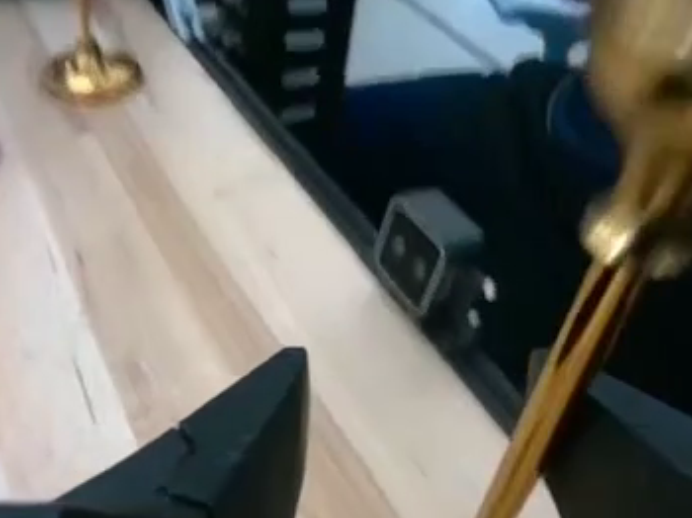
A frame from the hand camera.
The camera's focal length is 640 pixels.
the stem at (546, 418) depth (from camera) (centimetres) = 8.7
the stem at (546, 418) lateral offset from jaws (centimetres) = 1.5 right
